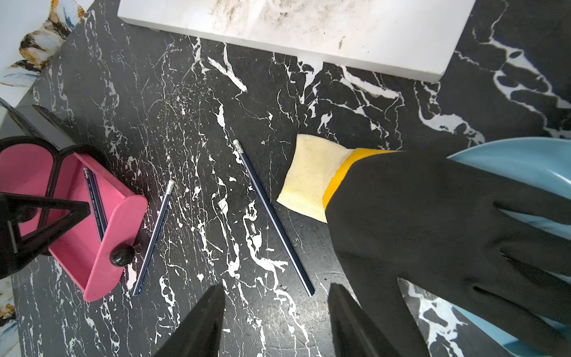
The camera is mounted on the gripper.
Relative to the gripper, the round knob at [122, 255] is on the left.
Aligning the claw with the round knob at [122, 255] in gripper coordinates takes 9.1 inches left and 5.4 inches down.
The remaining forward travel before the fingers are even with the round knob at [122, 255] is 6.1 inches.
